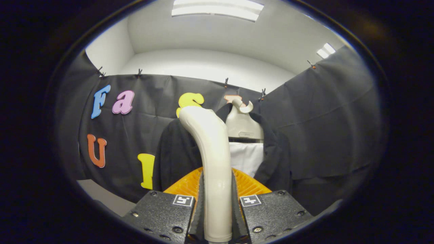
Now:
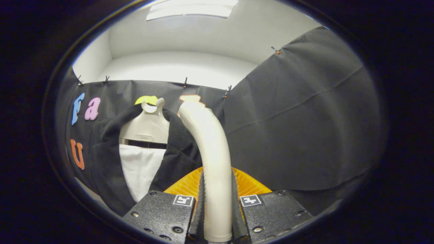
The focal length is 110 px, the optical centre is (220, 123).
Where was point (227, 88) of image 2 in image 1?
[261, 91]
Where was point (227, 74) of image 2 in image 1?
[259, 77]
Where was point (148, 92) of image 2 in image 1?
[192, 89]
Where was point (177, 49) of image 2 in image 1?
[208, 48]
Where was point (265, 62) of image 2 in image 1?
[302, 74]
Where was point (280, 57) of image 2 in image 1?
[315, 71]
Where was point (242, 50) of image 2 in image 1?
[269, 54]
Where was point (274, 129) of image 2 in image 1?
[310, 130]
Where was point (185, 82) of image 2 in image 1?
[226, 82]
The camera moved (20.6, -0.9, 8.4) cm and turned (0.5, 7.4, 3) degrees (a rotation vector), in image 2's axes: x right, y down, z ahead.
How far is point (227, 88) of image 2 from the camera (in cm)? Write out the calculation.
In image 1: (261, 91)
Lens distortion: too large to triangulate
Depth: about 100.7 cm
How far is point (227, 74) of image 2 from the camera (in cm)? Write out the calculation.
In image 1: (259, 77)
Lens distortion: too large to triangulate
Depth: about 112.8 cm
